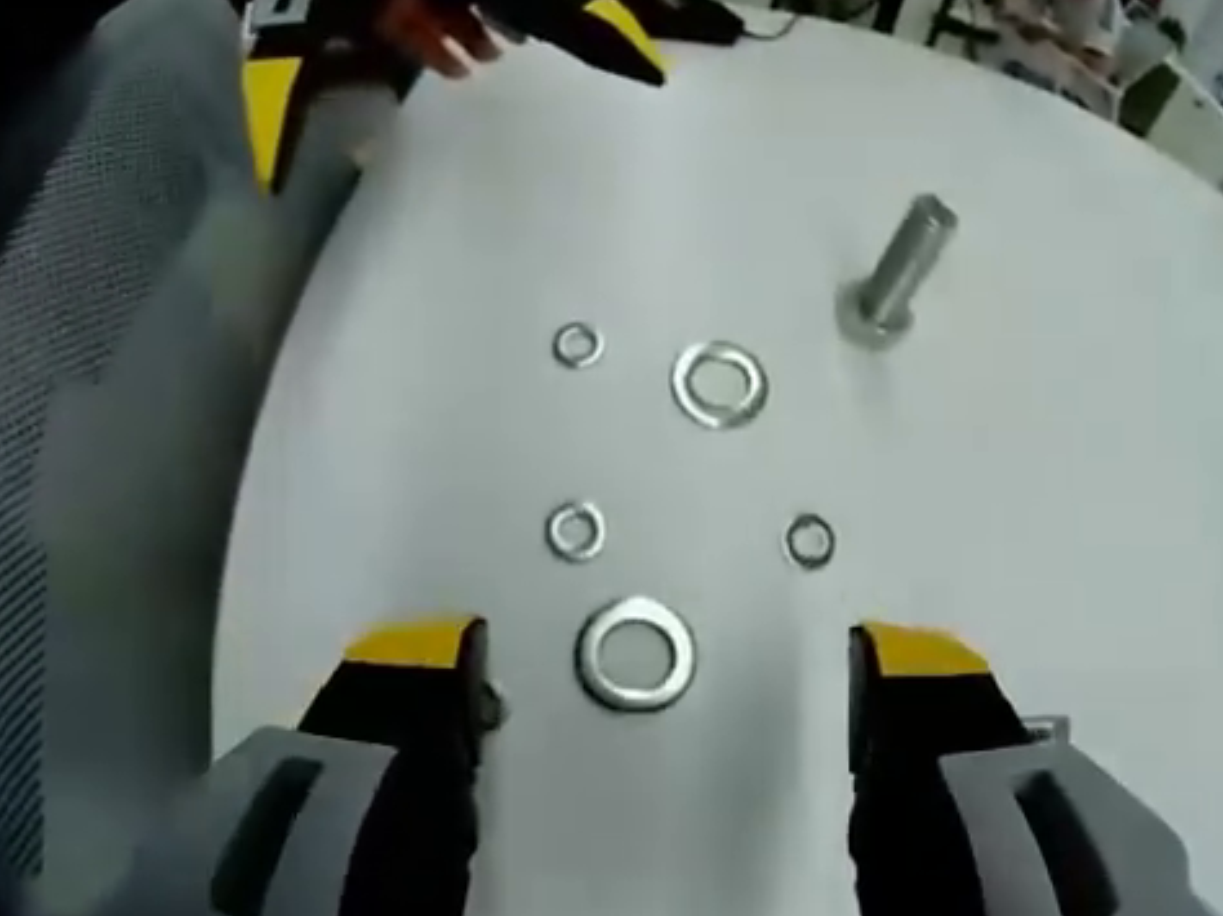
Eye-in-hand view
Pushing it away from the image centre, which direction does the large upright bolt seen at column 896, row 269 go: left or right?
right
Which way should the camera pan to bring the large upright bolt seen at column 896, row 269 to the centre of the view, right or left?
right
